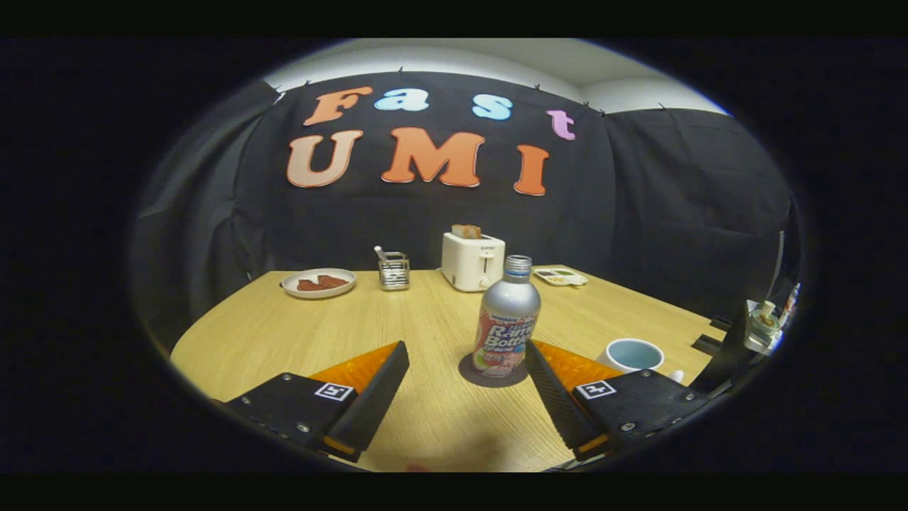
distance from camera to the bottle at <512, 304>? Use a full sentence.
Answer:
Looking through the camera, the bottle at <512, 304> is about 21.2 centimeters away.
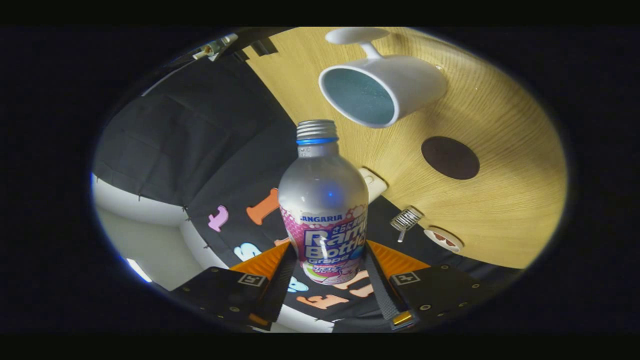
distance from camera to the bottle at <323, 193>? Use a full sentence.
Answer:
Looking through the camera, the bottle at <323, 193> is about 8.7 centimeters away.
